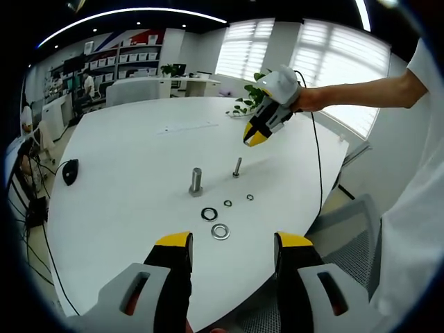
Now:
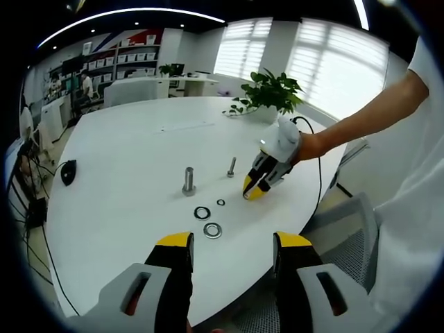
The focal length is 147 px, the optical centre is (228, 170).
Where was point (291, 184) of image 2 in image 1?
[296, 185]
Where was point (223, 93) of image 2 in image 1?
[225, 93]
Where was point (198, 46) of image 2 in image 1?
[200, 47]
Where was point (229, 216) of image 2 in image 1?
[236, 217]
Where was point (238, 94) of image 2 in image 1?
[242, 95]
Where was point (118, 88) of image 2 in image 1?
[120, 88]
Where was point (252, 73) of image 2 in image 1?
[255, 74]
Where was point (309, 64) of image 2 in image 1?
[311, 65]
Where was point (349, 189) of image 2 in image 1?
[351, 192]
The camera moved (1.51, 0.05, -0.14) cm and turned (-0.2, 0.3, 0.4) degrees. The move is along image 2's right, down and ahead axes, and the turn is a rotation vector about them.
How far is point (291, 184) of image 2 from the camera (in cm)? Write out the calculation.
Match in image 1: (296, 185)
Lens distortion: too large to triangulate
Depth by eye ≈ 44.1 cm
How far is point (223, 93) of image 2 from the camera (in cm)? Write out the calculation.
Match in image 1: (225, 93)
Lens distortion: too large to triangulate
Depth by eye ≈ 377.5 cm
